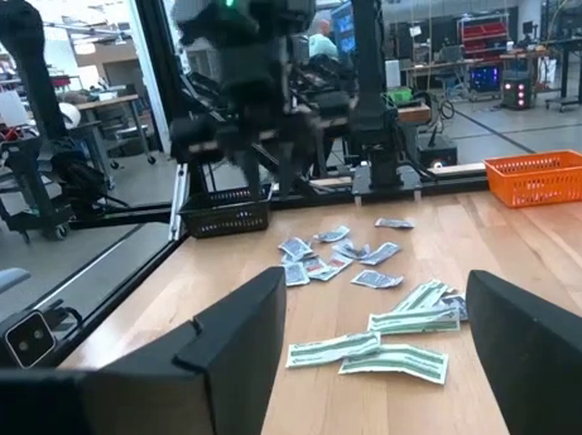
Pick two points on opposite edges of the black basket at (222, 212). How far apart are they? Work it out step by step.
True size ≈ 14.2 cm
Opposite edges: (182, 218), (269, 206)
Apparent size = sqrt((269 - 182)^2 + (218 - 206)^2) = 88 px
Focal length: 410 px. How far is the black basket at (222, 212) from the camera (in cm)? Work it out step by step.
Depth = focal length * true size / apparent size = 410 * 14.2 / 88 = 66.2 cm
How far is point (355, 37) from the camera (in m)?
0.660
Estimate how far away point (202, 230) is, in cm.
68.2
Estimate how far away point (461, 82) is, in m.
4.334
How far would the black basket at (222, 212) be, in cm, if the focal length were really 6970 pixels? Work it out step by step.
Depth = focal length * true size / apparent size = 6970 * 14.2 / 88 = 1124.7 cm
